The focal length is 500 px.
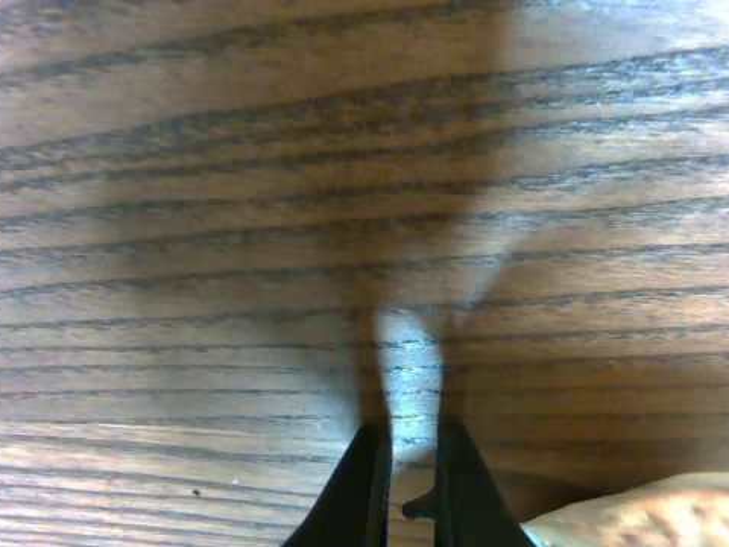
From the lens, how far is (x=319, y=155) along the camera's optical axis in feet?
0.239

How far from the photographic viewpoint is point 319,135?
7.2cm

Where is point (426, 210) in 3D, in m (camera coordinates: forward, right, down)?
(0.075, 0.009, -0.010)

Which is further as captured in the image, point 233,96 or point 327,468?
point 327,468

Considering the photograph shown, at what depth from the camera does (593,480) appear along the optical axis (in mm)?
97

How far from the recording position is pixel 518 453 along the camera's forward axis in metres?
0.096

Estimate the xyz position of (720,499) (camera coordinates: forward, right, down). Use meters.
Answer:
(0.093, 0.072, 0.046)

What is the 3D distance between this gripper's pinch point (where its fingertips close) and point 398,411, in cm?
0.7

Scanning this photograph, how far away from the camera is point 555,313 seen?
0.264 feet

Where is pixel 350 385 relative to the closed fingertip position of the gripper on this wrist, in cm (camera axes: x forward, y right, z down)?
(-0.2, -1.0, -1.3)

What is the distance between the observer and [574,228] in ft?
0.240

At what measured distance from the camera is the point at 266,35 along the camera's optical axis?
0.066m

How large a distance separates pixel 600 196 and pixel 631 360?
0.032 metres

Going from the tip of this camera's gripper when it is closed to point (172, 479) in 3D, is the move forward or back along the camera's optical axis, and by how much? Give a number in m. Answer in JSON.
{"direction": "forward", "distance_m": 0.018}

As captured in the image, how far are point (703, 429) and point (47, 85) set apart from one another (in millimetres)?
124

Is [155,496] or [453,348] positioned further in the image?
[155,496]

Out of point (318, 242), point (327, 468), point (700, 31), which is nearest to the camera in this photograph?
point (700, 31)

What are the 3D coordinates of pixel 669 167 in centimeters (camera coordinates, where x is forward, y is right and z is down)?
(6.7, 4.4, -1.5)

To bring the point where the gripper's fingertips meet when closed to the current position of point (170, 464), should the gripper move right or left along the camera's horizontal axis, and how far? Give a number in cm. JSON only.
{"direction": "left", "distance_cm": 4.9}

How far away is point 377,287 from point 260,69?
1.46 inches

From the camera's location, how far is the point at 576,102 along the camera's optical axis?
0.212ft

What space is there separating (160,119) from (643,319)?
8.2cm

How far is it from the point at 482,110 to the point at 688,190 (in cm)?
3.3

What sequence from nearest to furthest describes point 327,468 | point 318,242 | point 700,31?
point 700,31
point 318,242
point 327,468

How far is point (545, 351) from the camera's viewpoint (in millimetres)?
84

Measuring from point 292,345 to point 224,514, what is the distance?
5.4cm

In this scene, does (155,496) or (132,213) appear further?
(155,496)
